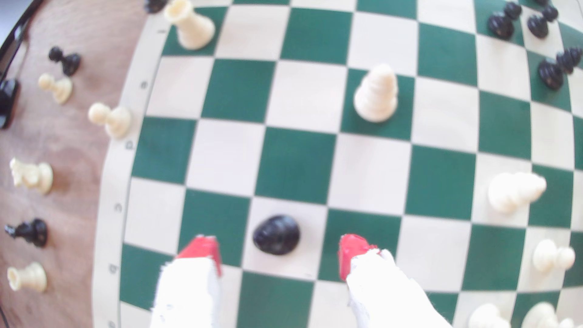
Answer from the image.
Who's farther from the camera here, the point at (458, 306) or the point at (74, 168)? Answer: the point at (74, 168)
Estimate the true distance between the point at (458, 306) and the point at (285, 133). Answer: ~128 millimetres
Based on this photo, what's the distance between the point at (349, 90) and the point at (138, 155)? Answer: ~123 millimetres
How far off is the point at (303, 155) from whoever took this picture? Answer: ~187 millimetres
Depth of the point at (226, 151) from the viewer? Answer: ~191 millimetres
